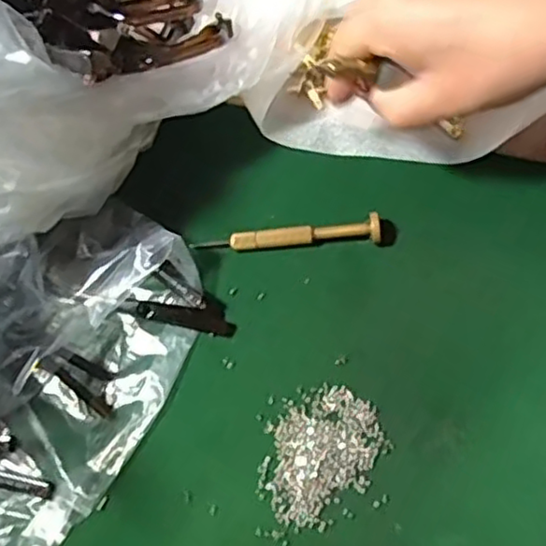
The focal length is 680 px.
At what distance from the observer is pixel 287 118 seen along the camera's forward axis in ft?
1.195

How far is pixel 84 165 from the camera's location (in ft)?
0.965

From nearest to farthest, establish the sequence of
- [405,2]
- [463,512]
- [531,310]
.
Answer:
[405,2] < [463,512] < [531,310]

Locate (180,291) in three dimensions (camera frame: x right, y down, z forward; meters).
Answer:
(-0.043, 0.008, 0.322)

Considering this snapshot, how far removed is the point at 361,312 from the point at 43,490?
0.533 feet

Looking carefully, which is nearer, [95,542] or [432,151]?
[95,542]

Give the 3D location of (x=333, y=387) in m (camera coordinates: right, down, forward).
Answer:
(0.028, 0.052, 0.312)

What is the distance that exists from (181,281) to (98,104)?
8.9 cm

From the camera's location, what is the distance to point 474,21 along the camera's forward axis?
0.250m

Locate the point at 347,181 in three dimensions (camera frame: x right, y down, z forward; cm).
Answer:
(3.9, -4.8, 34.9)

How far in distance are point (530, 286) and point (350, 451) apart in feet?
0.389

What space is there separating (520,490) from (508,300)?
0.087 meters

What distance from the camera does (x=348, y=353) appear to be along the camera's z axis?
318 millimetres

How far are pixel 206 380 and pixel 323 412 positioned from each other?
0.056 metres

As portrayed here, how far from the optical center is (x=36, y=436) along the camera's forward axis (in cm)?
31.1

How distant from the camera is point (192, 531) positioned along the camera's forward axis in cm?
29.4

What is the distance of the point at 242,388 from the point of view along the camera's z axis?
0.315 m

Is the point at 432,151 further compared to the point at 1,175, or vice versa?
the point at 432,151

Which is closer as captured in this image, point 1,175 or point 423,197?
point 1,175

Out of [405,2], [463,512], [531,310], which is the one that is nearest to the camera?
[405,2]

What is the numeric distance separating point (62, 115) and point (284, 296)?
130 millimetres

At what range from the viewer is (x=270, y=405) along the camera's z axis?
0.312m

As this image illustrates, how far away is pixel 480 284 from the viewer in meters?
0.328
